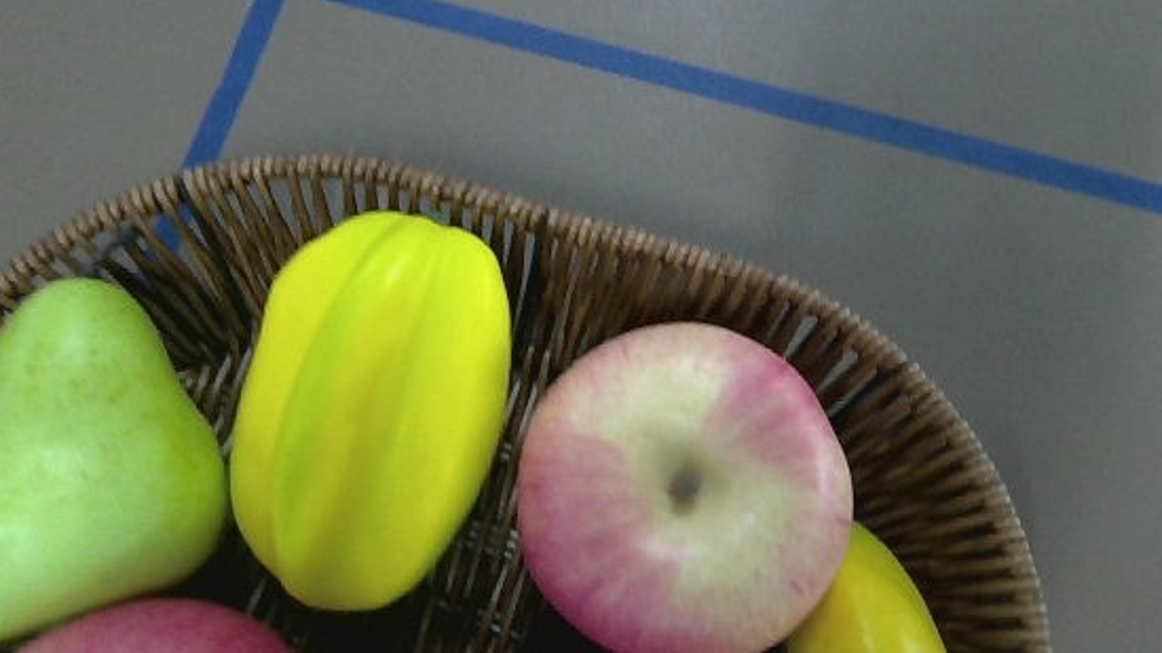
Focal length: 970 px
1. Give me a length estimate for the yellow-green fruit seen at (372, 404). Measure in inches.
3.8 inches
